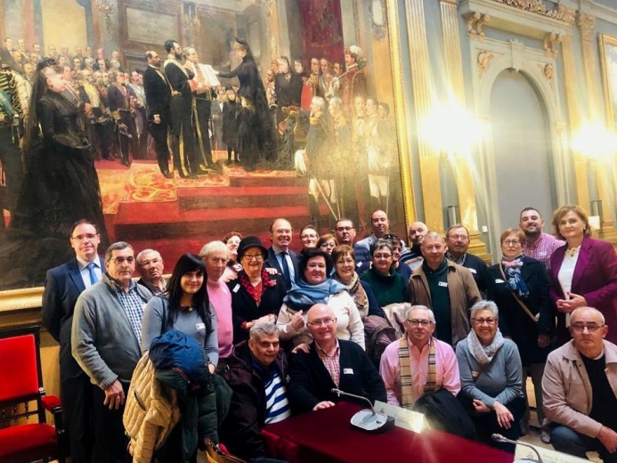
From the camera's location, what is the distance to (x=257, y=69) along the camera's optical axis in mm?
6016

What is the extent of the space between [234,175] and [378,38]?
3080mm

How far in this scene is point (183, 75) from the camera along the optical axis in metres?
5.47

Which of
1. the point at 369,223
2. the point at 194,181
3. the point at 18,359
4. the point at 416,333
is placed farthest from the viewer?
the point at 369,223

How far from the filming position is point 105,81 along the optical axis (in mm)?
4947

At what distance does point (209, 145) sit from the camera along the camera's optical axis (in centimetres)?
558

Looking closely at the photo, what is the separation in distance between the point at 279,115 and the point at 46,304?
3.52 metres

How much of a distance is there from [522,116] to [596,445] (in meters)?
7.16

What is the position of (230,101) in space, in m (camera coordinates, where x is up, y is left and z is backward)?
(1.47, 0.89, -5.77)

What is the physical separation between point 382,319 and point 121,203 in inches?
110

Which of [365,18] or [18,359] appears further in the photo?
[365,18]

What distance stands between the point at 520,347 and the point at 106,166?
13.6 ft

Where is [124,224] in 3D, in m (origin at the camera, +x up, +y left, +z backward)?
(0.07, 1.81, -4.98)

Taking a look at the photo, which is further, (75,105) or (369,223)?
(369,223)

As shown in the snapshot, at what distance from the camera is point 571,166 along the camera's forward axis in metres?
9.50

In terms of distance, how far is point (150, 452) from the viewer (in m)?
2.46

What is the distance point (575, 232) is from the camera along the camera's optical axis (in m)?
4.07

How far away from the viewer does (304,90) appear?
641cm

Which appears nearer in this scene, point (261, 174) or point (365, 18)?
point (261, 174)

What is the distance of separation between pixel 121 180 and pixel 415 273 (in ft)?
9.70

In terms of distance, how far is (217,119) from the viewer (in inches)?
223

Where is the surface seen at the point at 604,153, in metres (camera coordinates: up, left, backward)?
(1.54, -5.84, -9.99)

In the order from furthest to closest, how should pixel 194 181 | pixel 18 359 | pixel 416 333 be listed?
pixel 194 181 → pixel 18 359 → pixel 416 333
